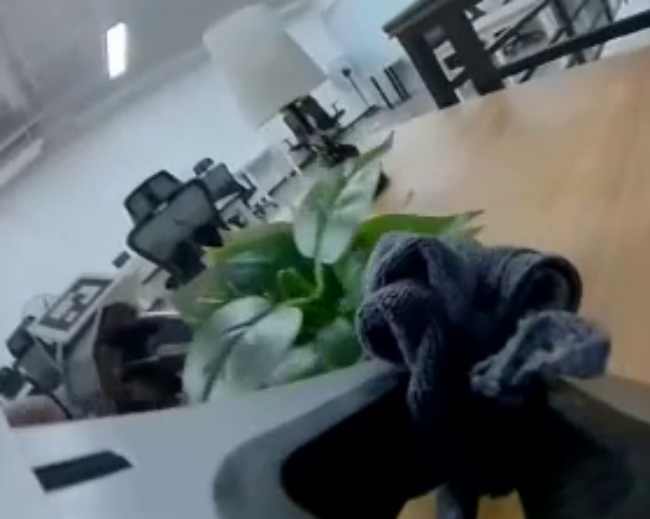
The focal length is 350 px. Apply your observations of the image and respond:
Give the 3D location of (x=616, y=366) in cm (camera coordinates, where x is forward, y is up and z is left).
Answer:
(14.7, -6.8, -14.8)

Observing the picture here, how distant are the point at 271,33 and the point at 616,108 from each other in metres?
0.508

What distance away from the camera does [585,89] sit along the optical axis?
36.5cm

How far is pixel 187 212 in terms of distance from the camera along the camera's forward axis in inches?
78.71

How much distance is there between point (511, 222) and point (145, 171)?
5.689 metres

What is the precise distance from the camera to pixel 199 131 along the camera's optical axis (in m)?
5.345

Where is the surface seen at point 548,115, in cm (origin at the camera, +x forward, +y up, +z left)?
(38.9, 19.8, -30.0)

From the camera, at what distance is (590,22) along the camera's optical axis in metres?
1.540

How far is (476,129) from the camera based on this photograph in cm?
52.8

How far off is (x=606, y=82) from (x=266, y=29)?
1.718 ft

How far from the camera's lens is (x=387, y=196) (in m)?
0.570

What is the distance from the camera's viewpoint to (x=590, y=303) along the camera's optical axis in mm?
183

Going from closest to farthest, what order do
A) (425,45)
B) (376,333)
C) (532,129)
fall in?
(376,333)
(532,129)
(425,45)

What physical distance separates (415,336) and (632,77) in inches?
19.52

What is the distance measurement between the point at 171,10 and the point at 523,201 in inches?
239.84

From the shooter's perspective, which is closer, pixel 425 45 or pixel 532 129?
pixel 532 129

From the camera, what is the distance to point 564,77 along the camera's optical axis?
442 mm

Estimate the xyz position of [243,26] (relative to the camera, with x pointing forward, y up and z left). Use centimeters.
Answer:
(48.6, 33.5, 14.7)

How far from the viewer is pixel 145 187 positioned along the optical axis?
1858 mm

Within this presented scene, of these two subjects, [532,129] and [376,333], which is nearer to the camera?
[376,333]

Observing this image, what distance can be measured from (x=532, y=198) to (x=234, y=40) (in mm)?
484

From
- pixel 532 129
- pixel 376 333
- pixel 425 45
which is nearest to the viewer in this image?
pixel 376 333
